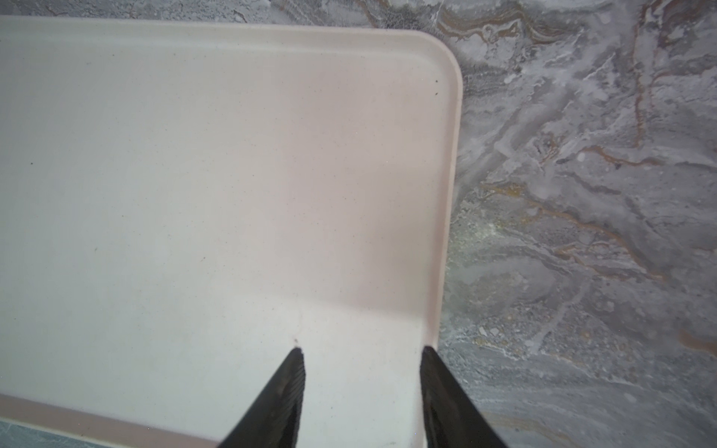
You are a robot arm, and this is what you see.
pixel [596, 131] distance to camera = 154 millimeters
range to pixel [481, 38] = 162 millimeters
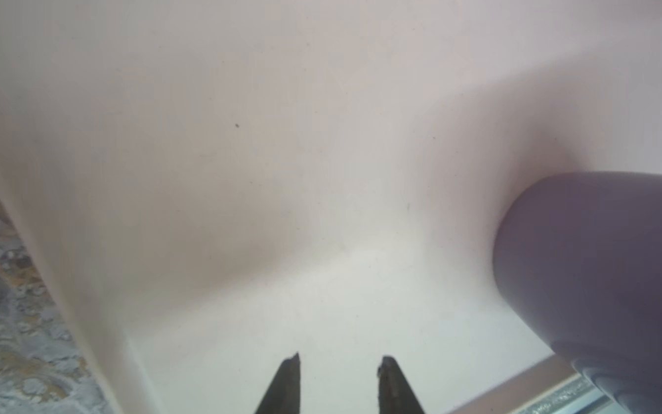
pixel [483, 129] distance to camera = 151 millimeters
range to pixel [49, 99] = 110 millimeters
